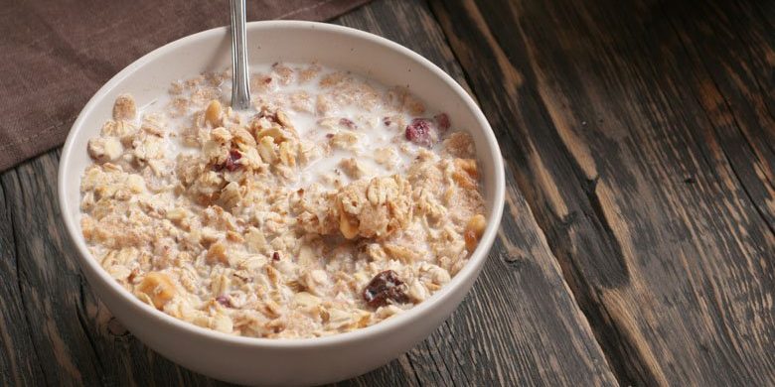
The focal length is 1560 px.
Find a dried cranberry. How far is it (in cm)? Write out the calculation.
Location: (385, 290)
Endpoints: (363, 295), (402, 286)
Span in pixels = √((402 − 363)² + (295 − 286)²) = 40 px
Actual span ≈ 1.4 cm
Depth = focal length × actual span ÷ span in pixels = 1560 × 1.4 ÷ 40 = 54.6 cm
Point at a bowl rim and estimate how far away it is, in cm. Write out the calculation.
Location: (287, 341)
Endpoints: (61, 191), (502, 206)
Span in pixels = √((502 − 61)² + (206 − 191)²) = 441 px
Actual span ≈ 14.8 cm
Depth = focal length × actual span ÷ span in pixels = 1560 × 14.8 ÷ 441 = 52.4 cm
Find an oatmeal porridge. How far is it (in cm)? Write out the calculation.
Location: (283, 202)
Endpoints: (83, 202), (483, 205)
Span in pixels = √((483 − 83)² + (205 − 202)²) = 400 px
Actual span ≈ 14.0 cm
Depth = focal length × actual span ÷ span in pixels = 1560 × 14.0 ÷ 400 = 54.6 cm
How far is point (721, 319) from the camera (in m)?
0.608
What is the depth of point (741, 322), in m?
0.607
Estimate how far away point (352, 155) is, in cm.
56.9
